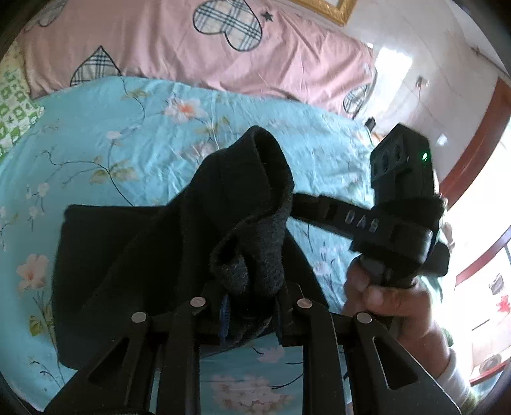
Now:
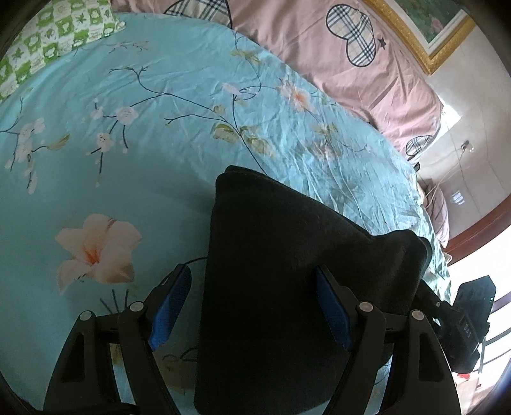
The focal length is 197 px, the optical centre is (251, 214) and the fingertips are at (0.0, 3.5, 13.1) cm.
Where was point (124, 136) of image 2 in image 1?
[42, 204]
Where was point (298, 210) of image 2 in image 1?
[92, 225]
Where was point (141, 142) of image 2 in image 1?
[50, 205]
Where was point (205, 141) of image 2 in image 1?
[85, 189]
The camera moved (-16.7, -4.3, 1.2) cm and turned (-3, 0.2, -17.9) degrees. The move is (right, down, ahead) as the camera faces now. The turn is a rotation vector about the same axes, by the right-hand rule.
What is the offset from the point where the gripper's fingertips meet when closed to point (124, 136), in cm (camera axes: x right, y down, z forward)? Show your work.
Match in image 1: (42, 204)
Lens distortion: too large to triangulate
Depth by eye ≈ 14.4 cm
Right of the camera ≈ -11.7 cm
Down from the camera ≈ -7.2 cm
From the fingertips = (right, down, depth) - fingertips = (-11.7, -7.2, 14.4) - (0.0, 3.5, 13.1) = (-11.7, -10.7, 1.3) cm
Would closing now pinch that exact spot? no
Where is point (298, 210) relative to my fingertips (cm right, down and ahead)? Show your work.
Match in image 1: (92, 225)
Lens distortion: too large to triangulate
Depth by eye ≈ 12.7 cm
Right of the camera = (x - centre x) * depth / focal length = (298 - 251) * 12.7 / 197 = 3.0 cm
Down from the camera = (y - centre y) * depth / focal length = (210 - 214) * 12.7 / 197 = -0.3 cm
From the fingertips = (right, down, depth) - fingertips = (3.0, -0.3, 12.7) - (0.0, 3.5, 13.1) = (3.0, -3.8, -0.4) cm
Would closing now pinch that exact spot? no
